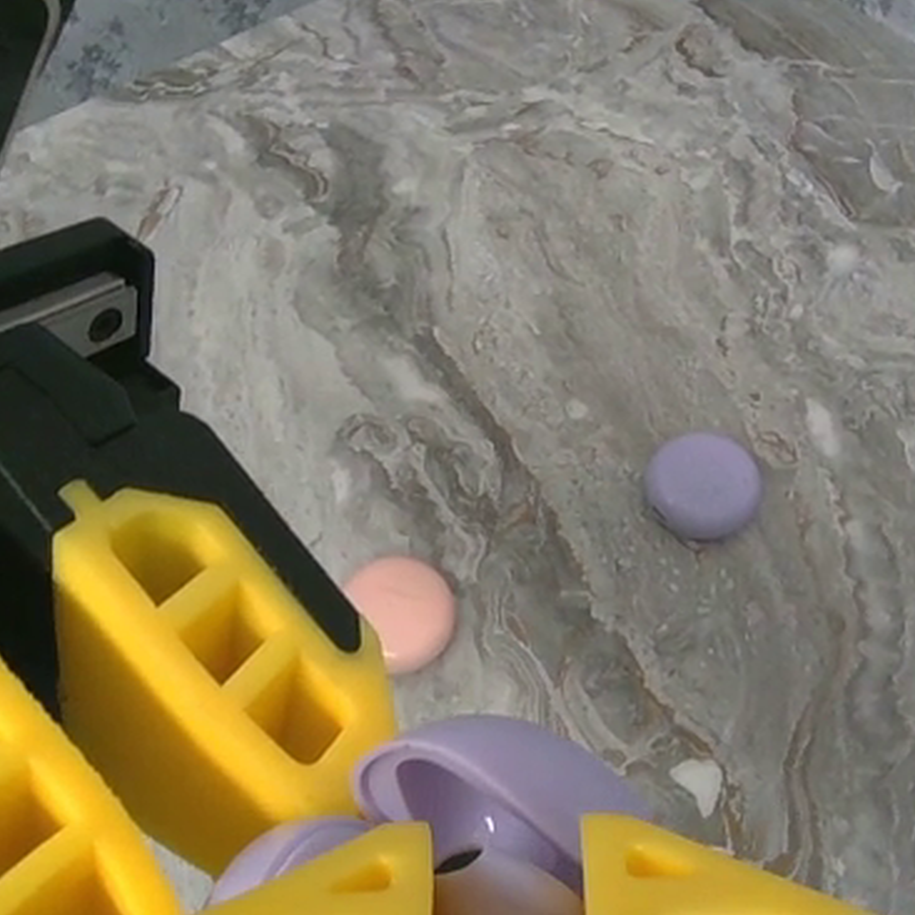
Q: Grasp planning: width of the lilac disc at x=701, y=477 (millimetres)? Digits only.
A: 49
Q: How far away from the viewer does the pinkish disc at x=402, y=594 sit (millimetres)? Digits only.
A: 395
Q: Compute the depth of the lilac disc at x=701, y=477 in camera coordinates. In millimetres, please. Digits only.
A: 420
